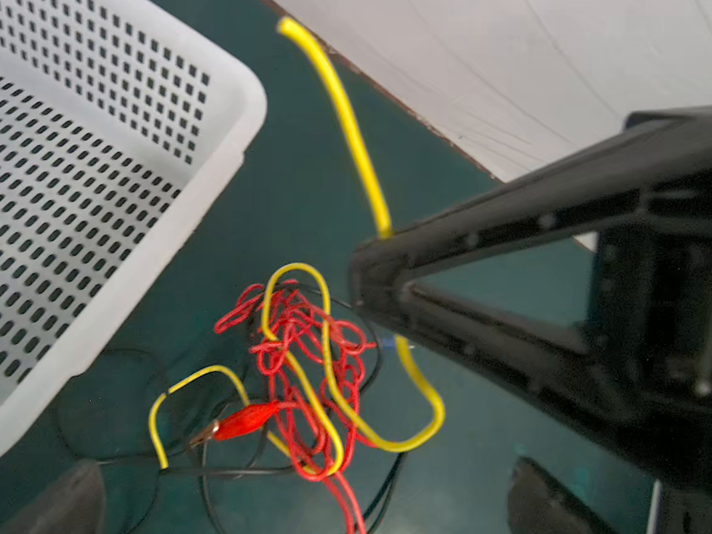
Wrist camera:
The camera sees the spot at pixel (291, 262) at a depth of 33.9 cm.
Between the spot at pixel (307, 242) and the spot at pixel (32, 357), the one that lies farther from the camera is the spot at pixel (307, 242).
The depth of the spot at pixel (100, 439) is 24.2 cm.
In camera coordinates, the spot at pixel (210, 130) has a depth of 29.0 cm.
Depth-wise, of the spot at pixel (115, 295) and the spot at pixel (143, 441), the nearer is the spot at pixel (115, 295).
